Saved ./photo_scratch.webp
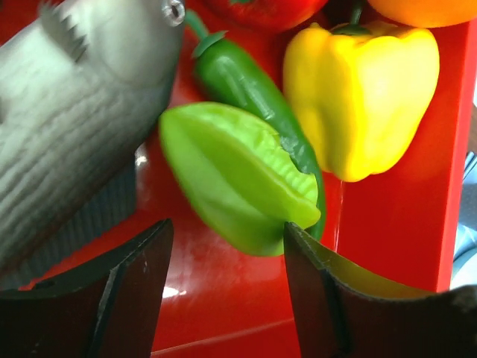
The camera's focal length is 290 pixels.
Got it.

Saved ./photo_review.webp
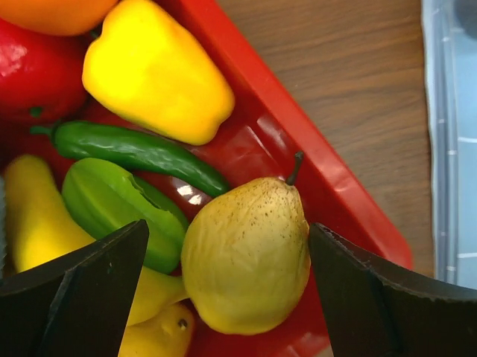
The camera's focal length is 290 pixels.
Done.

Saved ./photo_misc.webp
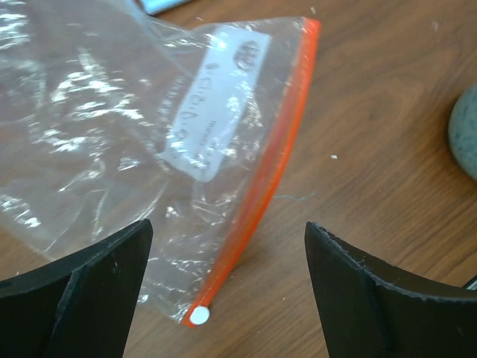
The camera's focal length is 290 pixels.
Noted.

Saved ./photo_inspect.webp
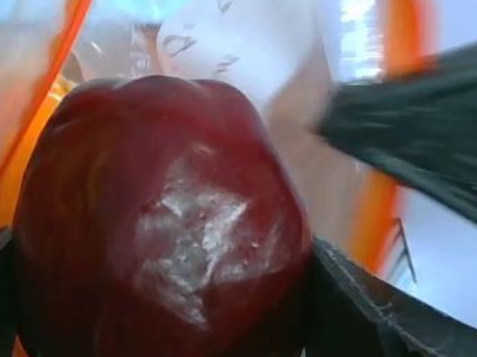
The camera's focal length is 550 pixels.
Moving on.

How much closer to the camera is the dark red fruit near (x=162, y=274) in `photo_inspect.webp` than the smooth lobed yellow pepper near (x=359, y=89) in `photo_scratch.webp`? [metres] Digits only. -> 0.034
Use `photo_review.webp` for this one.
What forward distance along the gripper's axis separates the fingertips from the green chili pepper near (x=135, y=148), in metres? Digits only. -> 0.064
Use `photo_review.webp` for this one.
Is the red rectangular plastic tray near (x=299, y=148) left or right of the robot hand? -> right
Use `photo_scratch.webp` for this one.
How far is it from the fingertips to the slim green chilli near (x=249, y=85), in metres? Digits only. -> 0.073
